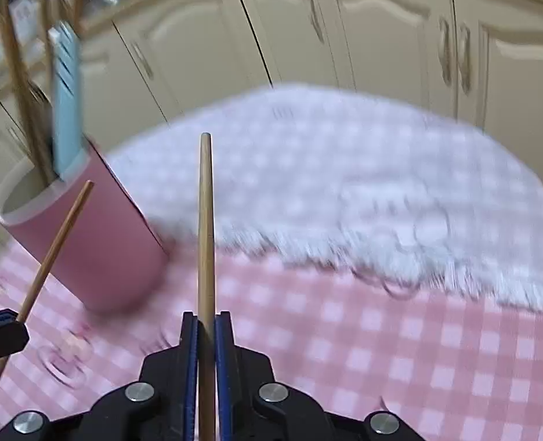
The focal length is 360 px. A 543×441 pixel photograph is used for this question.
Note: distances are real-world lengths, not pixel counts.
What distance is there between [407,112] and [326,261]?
173mm

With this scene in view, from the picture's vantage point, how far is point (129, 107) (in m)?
1.08

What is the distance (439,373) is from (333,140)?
0.21 metres

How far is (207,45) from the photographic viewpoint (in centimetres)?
111.7

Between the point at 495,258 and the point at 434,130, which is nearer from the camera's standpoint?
the point at 495,258

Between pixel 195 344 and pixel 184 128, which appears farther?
pixel 184 128

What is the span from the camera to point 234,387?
7.9cm

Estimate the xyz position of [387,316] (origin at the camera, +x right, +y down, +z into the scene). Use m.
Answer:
(0.068, 0.054, 0.194)

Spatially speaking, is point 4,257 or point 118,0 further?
point 118,0

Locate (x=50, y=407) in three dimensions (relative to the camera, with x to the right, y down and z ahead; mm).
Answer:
(-152, 135, 194)

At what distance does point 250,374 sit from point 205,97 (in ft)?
4.13

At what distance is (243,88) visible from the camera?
129.5cm

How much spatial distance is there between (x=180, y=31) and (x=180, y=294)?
1067 mm

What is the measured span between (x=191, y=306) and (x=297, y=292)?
2.81 inches

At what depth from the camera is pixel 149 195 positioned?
0.32 meters

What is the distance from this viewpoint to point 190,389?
78mm

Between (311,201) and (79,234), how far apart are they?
161 millimetres

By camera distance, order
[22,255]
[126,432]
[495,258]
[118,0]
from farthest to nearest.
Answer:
[118,0] → [22,255] → [495,258] → [126,432]

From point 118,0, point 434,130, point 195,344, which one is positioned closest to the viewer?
point 195,344

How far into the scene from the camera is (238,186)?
0.969 ft

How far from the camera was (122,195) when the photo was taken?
219mm

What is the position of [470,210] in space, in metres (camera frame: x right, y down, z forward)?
(0.139, -0.008, 0.221)

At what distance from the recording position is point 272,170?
0.979 ft
